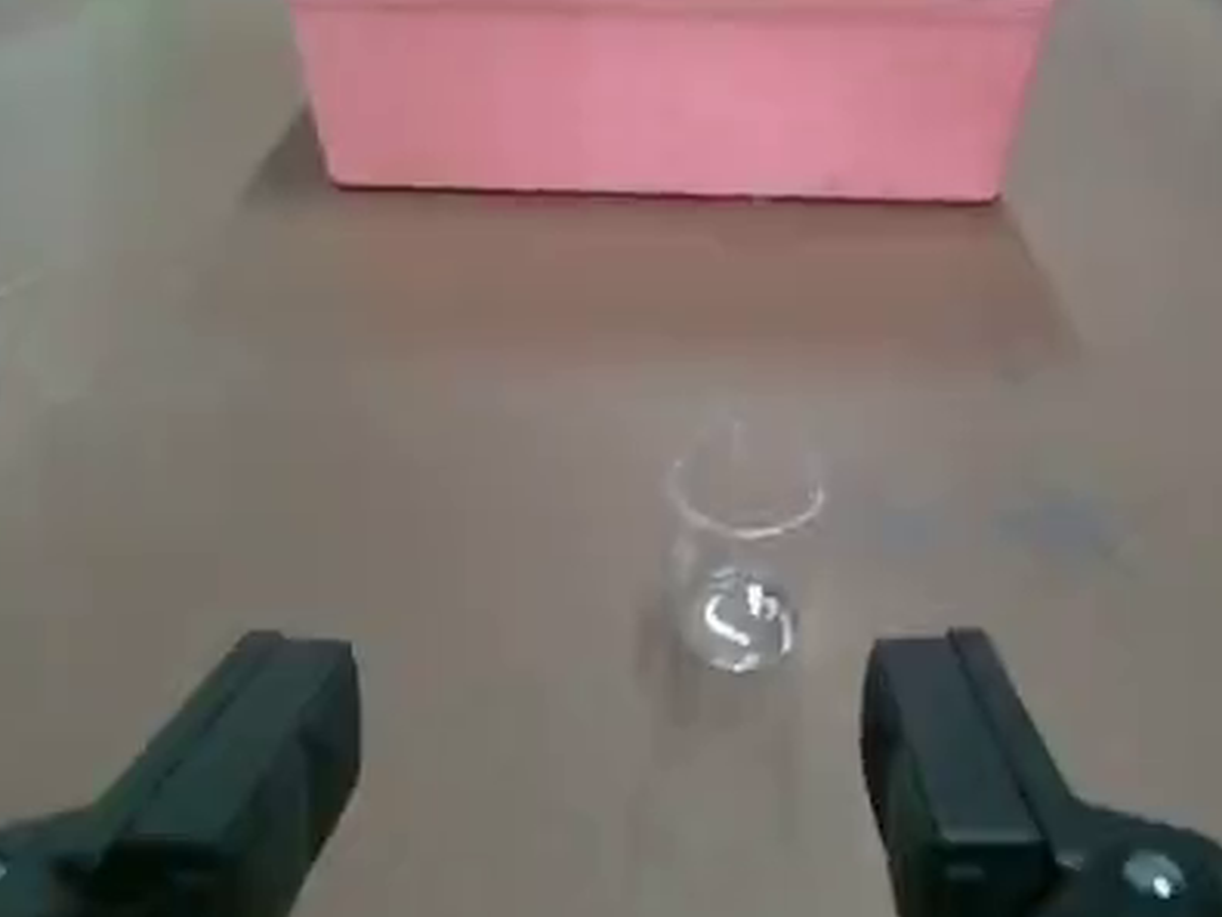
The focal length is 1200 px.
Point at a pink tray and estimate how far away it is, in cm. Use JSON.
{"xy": [523, 20], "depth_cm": 47.9}
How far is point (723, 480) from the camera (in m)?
0.37
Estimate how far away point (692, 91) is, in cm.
49.8
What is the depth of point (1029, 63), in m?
0.49
